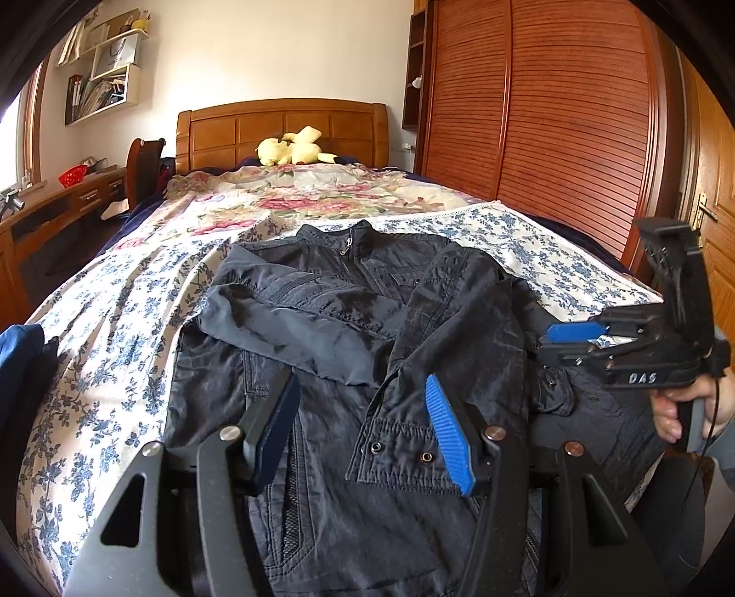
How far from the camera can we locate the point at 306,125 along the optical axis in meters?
1.56

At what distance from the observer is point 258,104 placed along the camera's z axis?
4.614 feet

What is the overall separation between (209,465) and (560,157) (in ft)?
3.85

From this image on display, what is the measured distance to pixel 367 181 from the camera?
138.2cm

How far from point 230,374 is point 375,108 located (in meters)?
2.08

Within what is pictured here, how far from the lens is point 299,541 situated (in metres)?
0.12

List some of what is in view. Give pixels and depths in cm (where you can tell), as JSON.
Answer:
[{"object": "snap-button cuff", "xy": [404, 459], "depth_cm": 17.9}, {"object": "slatted wardrobe", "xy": [528, 115], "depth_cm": 80.4}, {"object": "dark navy jacket", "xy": [368, 322], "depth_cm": 35.2}, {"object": "wooden headboard", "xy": [280, 124], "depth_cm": 150.7}, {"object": "floral bedsheet", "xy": [115, 331]}, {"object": "yellow plush toy", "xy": [294, 147], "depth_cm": 147.3}]

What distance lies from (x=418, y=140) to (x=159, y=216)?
4.970 feet

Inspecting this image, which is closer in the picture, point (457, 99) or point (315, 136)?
point (457, 99)

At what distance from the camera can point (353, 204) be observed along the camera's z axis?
952 mm

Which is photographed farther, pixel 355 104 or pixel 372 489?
pixel 355 104

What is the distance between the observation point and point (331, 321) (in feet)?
1.08

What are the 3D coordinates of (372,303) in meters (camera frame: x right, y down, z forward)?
(0.010, -0.003, 0.387)

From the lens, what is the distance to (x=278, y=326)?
336mm

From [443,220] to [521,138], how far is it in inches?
23.62

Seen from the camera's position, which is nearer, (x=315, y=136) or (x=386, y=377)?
(x=386, y=377)

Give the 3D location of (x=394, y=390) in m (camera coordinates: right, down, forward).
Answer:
(0.024, 0.071, 0.228)

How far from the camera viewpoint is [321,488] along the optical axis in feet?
0.52
